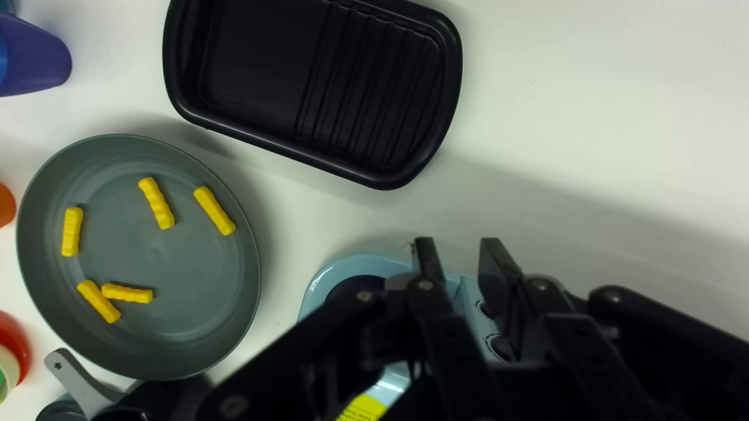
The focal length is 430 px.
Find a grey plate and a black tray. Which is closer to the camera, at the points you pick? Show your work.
Grey plate: pixel (172, 337), depth ≈ 45.9 cm
Black tray: pixel (318, 78), depth ≈ 39.2 cm
Compare the depths: 39.2 < 45.9
Closer: black tray
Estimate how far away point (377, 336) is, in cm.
11.8
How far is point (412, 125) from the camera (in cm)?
38.9
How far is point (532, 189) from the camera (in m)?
0.393
